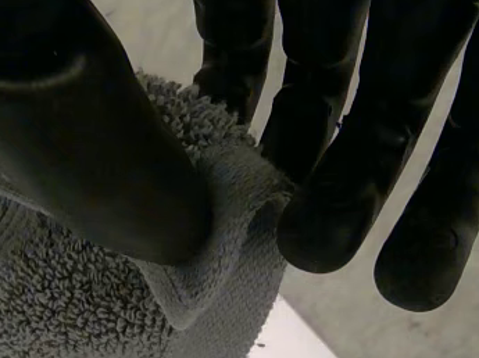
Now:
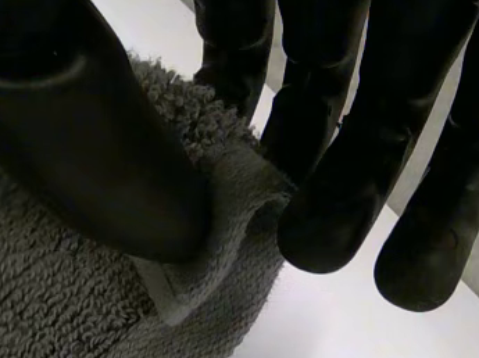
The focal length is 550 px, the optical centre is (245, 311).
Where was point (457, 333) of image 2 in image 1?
out of view
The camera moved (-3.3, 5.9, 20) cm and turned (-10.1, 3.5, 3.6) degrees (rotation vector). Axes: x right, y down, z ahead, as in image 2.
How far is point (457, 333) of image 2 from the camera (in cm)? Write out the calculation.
Match in image 1: out of view, so can't triangulate
Estimated depth ≈ 42.8 cm
